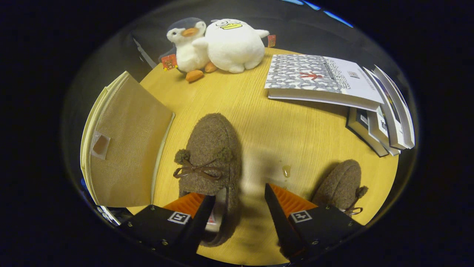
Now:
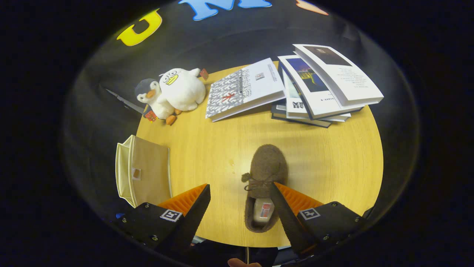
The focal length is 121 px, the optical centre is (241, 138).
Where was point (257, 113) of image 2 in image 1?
[331, 114]
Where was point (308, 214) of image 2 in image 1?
on the gripper
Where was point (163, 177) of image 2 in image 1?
[147, 160]
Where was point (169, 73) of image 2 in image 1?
[229, 20]
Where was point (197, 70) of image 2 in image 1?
[265, 32]
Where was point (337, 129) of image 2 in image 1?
[383, 161]
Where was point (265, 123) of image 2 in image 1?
[339, 130]
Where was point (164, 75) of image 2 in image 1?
[220, 21]
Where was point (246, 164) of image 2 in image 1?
[309, 178]
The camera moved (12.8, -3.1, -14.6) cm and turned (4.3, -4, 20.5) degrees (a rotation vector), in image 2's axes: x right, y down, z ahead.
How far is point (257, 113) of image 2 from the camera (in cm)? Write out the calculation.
Same point in image 1: (331, 114)
Lens distortion: too large to triangulate
Estimated depth ≈ 33.5 cm
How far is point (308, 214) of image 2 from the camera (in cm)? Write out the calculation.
Same point in image 1: it moves with the camera, so can't triangulate
Estimated depth ≈ 6.3 cm
